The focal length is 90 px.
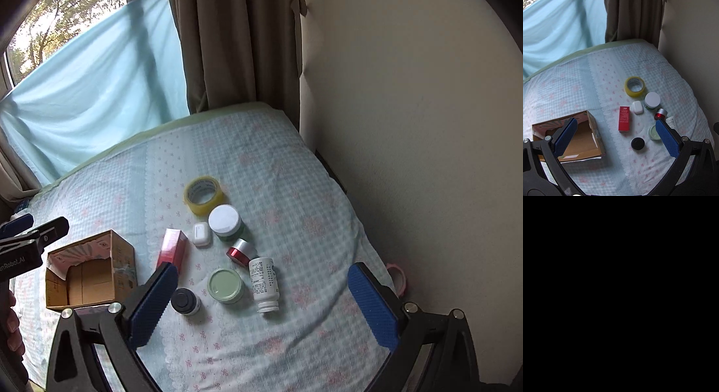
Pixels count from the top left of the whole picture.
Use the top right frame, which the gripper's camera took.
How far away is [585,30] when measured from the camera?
0.649 metres

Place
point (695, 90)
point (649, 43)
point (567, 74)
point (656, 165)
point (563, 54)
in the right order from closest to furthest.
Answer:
point (656, 165) < point (567, 74) < point (695, 90) < point (649, 43) < point (563, 54)

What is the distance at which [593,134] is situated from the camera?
28.6cm

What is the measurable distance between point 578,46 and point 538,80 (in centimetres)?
51.7

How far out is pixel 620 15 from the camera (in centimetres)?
45.4

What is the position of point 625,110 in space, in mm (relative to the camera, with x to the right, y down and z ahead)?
(20, 51, 380)

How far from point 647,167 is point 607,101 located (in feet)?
1.171

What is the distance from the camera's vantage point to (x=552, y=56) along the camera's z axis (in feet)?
2.324

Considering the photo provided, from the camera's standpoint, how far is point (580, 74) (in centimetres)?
50.8

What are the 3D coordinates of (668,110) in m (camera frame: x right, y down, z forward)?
(0.233, 0.062, 0.409)

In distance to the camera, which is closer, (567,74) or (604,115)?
(604,115)

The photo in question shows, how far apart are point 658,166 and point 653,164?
2.7 cm

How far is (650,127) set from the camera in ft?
1.184

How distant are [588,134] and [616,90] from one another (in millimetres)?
251

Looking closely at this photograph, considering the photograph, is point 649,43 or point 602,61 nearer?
point 602,61

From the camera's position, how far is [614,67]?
52.5 centimetres

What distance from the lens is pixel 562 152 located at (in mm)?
68
